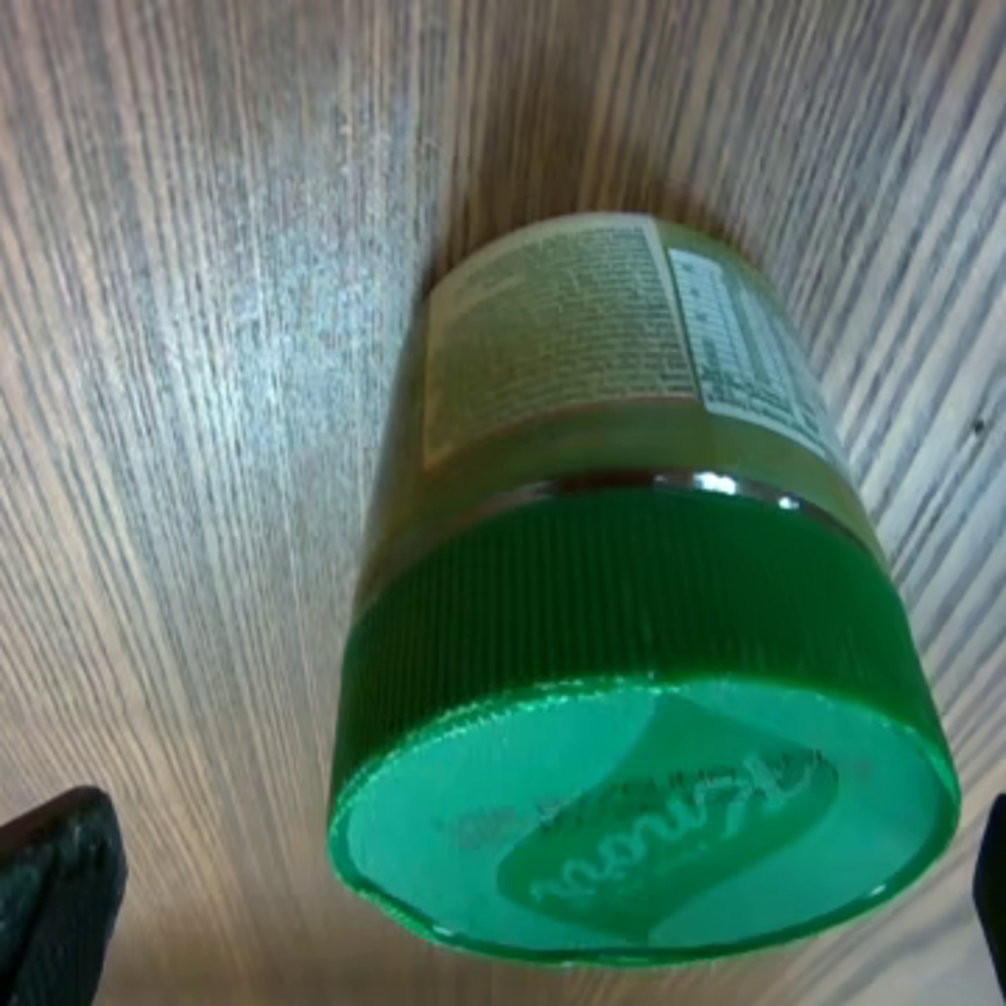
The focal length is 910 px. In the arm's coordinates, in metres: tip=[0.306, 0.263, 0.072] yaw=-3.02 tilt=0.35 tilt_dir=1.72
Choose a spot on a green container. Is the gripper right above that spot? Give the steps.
Green container: pixel (644, 781)
Where the gripper would land: (548, 833)
Error right in the image ≈ 0.010 m
Error up in the image ≈ 0.013 m
Image right, in the arm's axes = (cos(yaw), sin(yaw)) = (cos(-3.02), sin(-3.02)) = (-0.993, -0.121)
Image up, in the arm's axes = (-sin(yaw), cos(yaw)) = (0.121, -0.993)
Move = error right × image right + error up × image up = 0.010 × (-0.993, -0.121) + 0.013 × (0.121, -0.993) = (-0.008, -0.014) m
New position = tip + move = (0.306, 0.263) + (-0.008, -0.014) = (0.298, 0.249) m
Length of the move = √((-0.008)² + (-0.014)²) = 0.016 m
Lined up (within 0.02 m)? 0.016 < 0.02, so yes
